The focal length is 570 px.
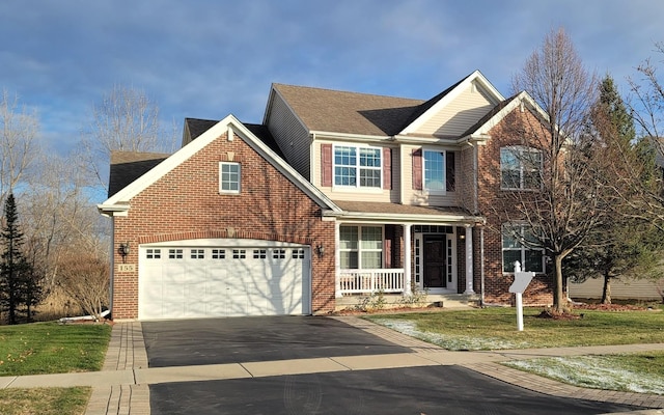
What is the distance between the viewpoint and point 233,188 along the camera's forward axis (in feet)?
58.5

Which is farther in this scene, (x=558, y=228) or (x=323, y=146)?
(x=323, y=146)

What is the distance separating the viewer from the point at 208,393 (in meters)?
8.18

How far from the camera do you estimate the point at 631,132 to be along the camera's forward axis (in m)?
23.4

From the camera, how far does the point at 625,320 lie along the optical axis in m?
16.8

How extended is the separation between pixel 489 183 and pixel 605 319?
6.34 m

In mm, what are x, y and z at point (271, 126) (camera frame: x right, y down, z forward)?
(-2779, -3729, 26281)

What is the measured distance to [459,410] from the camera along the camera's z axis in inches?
293

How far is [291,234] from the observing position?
1825 cm

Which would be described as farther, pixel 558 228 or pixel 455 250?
pixel 455 250

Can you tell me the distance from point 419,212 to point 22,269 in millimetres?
17229

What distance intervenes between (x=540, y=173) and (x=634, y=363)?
8229 millimetres

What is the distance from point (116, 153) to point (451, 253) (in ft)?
43.7

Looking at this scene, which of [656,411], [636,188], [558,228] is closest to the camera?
[656,411]

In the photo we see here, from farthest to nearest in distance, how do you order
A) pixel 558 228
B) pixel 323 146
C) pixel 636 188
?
pixel 323 146 → pixel 558 228 → pixel 636 188

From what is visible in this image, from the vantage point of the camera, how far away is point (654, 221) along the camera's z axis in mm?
11695

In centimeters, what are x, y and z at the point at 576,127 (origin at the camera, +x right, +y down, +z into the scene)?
(746, -246, 1753)

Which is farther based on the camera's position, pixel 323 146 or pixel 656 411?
pixel 323 146

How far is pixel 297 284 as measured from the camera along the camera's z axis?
60.0 feet

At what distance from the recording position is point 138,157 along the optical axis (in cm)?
2177

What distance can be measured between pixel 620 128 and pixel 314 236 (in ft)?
43.5

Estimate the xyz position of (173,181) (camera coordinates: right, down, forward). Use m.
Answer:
(-4.69, -0.78, 17.02)

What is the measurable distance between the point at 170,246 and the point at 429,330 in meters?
7.85
